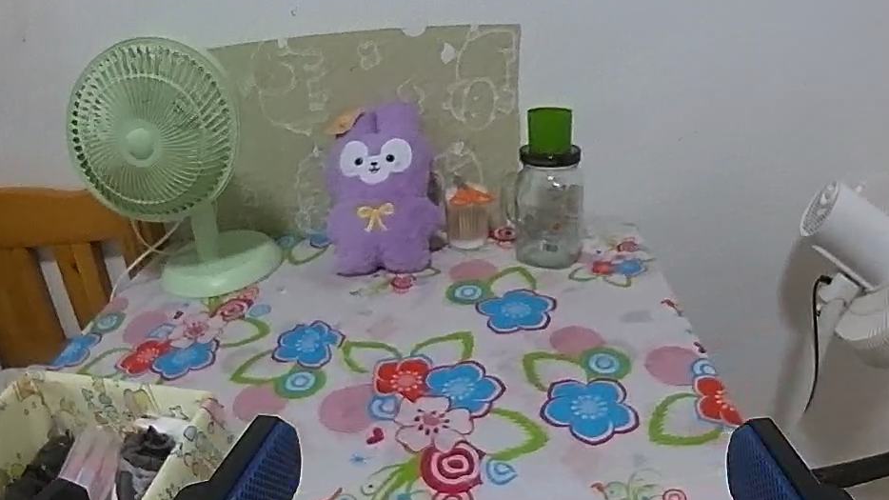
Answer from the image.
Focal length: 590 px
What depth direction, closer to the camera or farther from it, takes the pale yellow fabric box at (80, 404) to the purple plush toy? farther
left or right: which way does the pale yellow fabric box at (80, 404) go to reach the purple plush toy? right
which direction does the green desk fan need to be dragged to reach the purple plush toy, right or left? right
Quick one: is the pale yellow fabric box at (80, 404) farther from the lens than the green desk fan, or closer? closer
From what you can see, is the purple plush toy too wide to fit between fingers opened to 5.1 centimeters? yes
